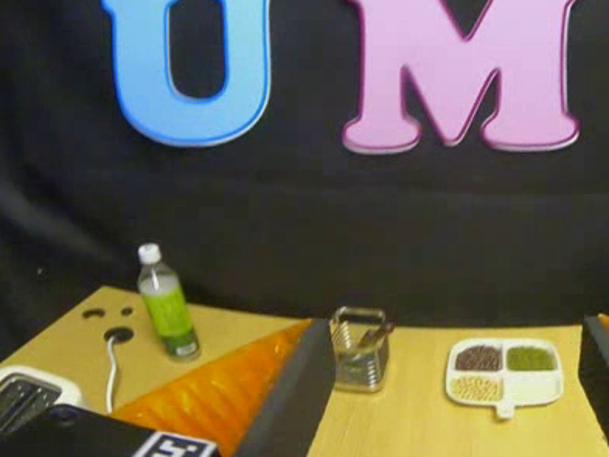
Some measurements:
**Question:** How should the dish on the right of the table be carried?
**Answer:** Keep it level to avoid spilling.

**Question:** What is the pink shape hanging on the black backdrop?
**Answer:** A letter M.

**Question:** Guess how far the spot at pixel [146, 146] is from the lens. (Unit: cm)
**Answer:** Estimated at 87.9 cm.

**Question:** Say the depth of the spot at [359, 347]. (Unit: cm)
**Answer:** I'd estimate 67.0 cm.

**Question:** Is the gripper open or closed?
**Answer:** The gripper is open.

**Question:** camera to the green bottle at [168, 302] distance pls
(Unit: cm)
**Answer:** Around 74.1 cm.

